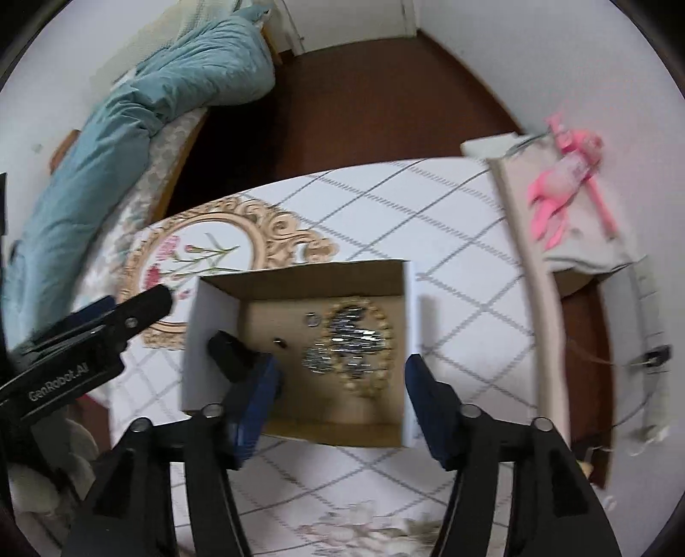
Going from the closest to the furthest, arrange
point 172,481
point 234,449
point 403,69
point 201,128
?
1. point 234,449
2. point 172,481
3. point 201,128
4. point 403,69

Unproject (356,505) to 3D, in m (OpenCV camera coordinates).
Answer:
(0.014, 0.194, 0.183)

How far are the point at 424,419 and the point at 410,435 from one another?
0.062 meters

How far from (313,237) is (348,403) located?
169 millimetres

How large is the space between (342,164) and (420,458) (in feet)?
3.004

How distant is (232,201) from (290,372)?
237 millimetres

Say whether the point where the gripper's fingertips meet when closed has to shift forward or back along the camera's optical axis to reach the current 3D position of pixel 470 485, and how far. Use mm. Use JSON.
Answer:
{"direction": "back", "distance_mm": 82}

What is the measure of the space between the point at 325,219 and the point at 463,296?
0.531ft

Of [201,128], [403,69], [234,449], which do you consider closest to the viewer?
[234,449]

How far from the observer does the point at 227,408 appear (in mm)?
78

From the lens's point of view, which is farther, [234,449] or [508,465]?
[508,465]

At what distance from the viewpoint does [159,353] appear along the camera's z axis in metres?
0.280

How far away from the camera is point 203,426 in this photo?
0.067 meters

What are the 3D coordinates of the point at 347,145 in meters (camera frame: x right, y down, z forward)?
(0.028, -0.553, 0.902)

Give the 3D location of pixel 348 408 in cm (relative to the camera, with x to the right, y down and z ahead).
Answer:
(0.7, 10.1, 21.4)

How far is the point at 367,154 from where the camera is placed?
0.868 metres

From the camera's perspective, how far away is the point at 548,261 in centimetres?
38.8

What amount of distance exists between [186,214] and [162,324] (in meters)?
0.170

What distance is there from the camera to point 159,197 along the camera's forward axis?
1.543ft

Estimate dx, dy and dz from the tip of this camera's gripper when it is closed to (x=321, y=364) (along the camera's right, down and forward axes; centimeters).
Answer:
(-1.8, 2.9, 10.0)

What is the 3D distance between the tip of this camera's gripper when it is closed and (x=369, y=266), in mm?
78

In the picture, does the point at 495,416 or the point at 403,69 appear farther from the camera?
the point at 403,69

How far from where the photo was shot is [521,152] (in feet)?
1.616

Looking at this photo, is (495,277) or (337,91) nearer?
(495,277)

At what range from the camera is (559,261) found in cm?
38.4

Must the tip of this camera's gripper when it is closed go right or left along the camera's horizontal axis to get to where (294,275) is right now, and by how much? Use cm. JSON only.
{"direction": "left", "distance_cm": 3.6}

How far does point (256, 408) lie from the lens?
0.281 feet
